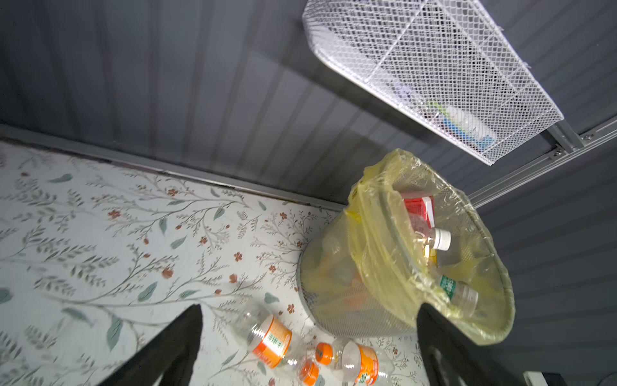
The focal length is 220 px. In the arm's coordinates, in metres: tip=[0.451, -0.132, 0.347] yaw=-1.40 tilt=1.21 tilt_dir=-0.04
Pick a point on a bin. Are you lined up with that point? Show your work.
Bin: at (367, 283)
Where the gripper would land if it went straight down: (196, 366)
Offset right in the picture ≈ 0.153 m
Offset up in the picture ≈ 0.071 m
Picture right, in the arm's axes = (cos(yaw), sin(yaw)) = (cos(-1.40), sin(-1.40)) = (0.170, -0.985)
Picture up, in the arm's axes = (-sin(yaw), cos(yaw)) = (0.985, 0.170)
Move = offset right · picture right + offset up · picture up = 0.153 · (0.170, -0.985) + 0.071 · (0.985, 0.170) = (0.096, -0.139) m
Target = tip + move = (0.451, -0.132) + (0.096, -0.139) = (0.547, -0.271) m
Length of the move = √(0.096² + (-0.139)²) = 0.169 m
Lined up (within 0.02 m)? 0.169 ≥ 0.02, so no
